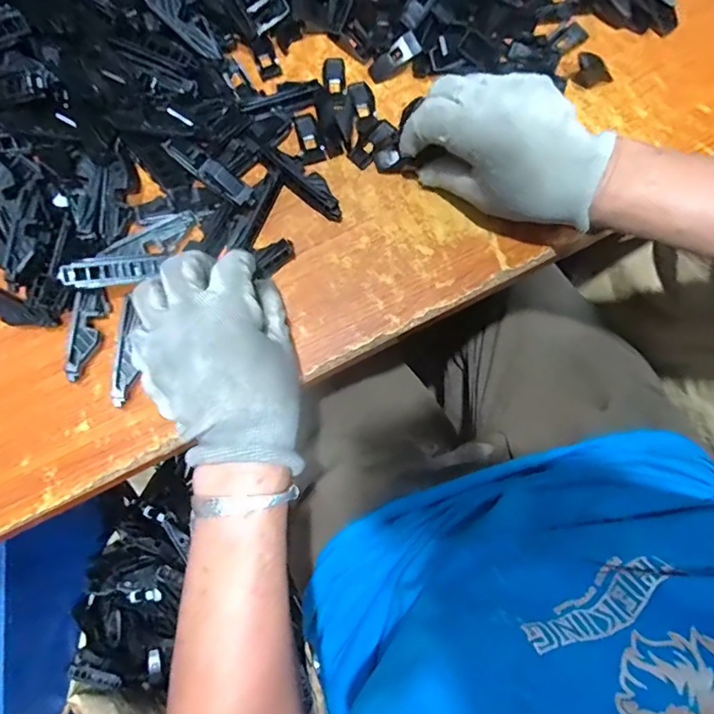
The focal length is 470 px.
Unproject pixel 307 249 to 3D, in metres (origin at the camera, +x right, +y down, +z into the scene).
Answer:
(-0.038, -0.082, 0.361)

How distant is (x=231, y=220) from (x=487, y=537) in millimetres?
295

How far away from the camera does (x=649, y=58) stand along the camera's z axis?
386 millimetres

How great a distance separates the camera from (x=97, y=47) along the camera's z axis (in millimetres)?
342

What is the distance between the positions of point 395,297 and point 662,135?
0.247 m

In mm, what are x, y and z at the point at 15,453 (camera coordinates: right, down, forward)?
(-243, 68, 333)

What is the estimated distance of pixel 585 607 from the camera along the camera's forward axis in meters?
0.248

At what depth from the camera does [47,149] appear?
352mm

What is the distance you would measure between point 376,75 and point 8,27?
0.887ft

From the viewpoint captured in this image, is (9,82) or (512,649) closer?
(512,649)

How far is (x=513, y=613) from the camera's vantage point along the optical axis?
255mm

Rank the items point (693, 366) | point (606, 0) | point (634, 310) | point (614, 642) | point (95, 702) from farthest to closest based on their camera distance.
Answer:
point (95, 702) > point (634, 310) > point (693, 366) > point (606, 0) > point (614, 642)

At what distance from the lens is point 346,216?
1.198 ft

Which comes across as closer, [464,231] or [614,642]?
[614,642]

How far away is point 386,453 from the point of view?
41.7 cm

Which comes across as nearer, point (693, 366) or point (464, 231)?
point (464, 231)

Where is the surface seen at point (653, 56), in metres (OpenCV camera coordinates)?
(0.237, -0.241, 0.386)

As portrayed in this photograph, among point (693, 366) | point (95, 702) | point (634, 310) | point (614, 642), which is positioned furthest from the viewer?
point (95, 702)

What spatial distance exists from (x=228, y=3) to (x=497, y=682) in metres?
0.483

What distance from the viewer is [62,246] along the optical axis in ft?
1.125

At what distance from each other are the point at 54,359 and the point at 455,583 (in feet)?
1.046

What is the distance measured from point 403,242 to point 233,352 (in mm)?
163

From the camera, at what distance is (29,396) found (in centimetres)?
34.0
